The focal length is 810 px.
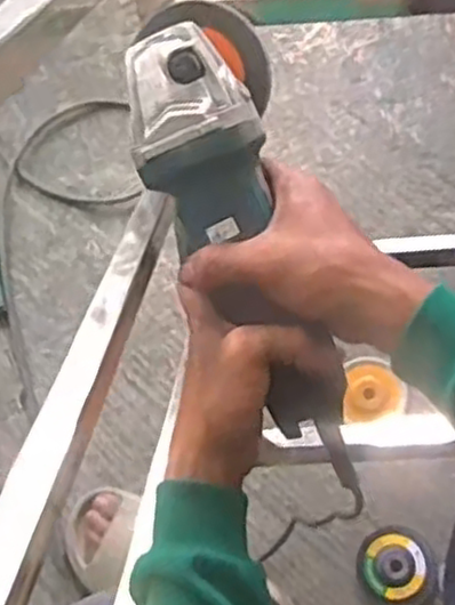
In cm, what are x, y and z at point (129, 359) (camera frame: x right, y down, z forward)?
(-13.1, 7.7, 111.1)

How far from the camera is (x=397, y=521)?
1020mm

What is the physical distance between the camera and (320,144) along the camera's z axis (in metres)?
1.189

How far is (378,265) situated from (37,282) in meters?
0.815

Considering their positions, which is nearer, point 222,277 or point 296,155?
point 222,277

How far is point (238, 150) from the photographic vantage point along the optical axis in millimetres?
453

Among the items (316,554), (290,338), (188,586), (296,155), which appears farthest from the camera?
(296,155)

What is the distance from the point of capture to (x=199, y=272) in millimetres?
468

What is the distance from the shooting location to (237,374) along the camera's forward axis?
0.450m

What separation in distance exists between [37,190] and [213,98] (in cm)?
79.8

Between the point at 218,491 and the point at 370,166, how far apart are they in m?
0.810

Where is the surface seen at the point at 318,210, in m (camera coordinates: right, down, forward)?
(0.053, -0.053, 0.469)

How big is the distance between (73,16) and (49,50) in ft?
0.233

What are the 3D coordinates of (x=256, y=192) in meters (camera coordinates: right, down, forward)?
(0.017, -0.064, 0.473)

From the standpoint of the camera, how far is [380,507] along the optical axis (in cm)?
102.7

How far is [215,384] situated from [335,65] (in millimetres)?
897

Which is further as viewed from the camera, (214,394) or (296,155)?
(296,155)

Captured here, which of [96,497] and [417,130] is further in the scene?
[417,130]

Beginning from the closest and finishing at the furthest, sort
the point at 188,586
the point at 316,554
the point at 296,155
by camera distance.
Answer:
the point at 188,586
the point at 316,554
the point at 296,155

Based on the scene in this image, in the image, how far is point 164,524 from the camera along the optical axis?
44.8 centimetres

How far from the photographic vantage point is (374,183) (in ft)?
3.841

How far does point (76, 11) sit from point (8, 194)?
0.342 metres

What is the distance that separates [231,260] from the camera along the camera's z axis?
0.455m
